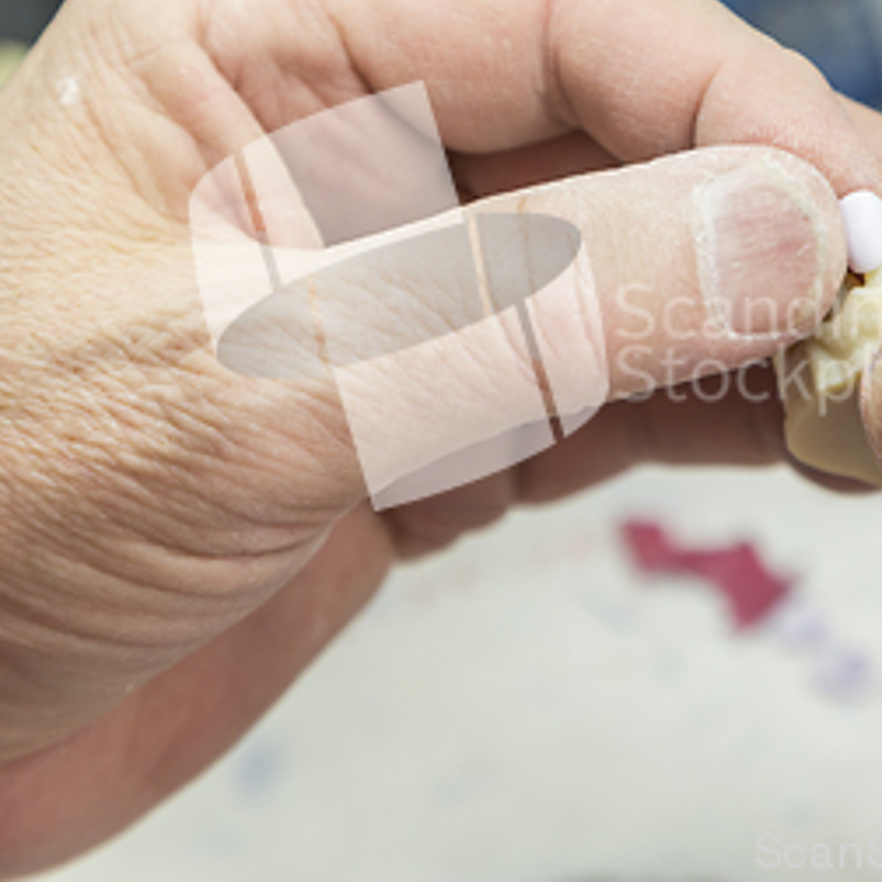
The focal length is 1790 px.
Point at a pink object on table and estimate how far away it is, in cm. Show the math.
Position in the image: (712, 568)
Edge pixels: (624, 533), (782, 600)
Apparent span = sqrt((782 - 624)^2 + (600 - 533)^2) = 172 px
Physical span: about 3.0 cm
Distance = focal length * physical span / apparent span = 1790 * 3.0 / 172 = 31.2 cm
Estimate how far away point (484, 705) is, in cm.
30.5
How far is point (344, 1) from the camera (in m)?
0.229
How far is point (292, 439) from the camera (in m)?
0.195
